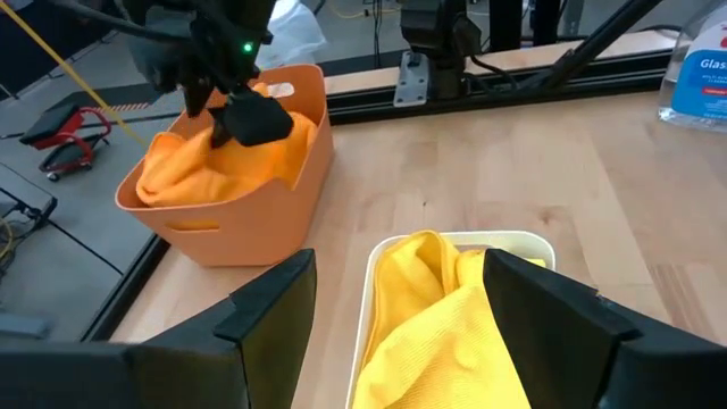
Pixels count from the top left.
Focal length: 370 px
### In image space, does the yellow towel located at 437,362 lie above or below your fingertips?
The yellow towel located at 437,362 appears below the fingertips in the picture.

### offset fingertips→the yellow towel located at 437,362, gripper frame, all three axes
3.5 cm right, 11.9 cm down and 9.2 cm forward, gripper frame.

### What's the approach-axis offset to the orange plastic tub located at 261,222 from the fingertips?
It's 23.8 cm.

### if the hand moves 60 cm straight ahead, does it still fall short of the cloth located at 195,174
no

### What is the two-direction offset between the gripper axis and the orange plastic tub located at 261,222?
To line the gripper up with the orange plastic tub located at 261,222 in its own frame, it should move 11.4 cm left and 8.0 cm down.

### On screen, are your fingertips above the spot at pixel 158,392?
Yes.

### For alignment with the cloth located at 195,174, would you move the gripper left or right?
It's left for the cloth located at 195,174.

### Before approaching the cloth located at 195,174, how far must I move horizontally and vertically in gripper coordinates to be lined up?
To line the gripper up with the cloth located at 195,174 in its own frame, it should move 18.9 cm left and 4.2 cm down.

